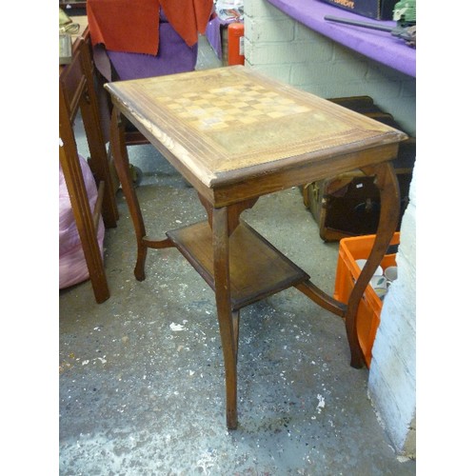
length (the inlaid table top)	2.2 ft
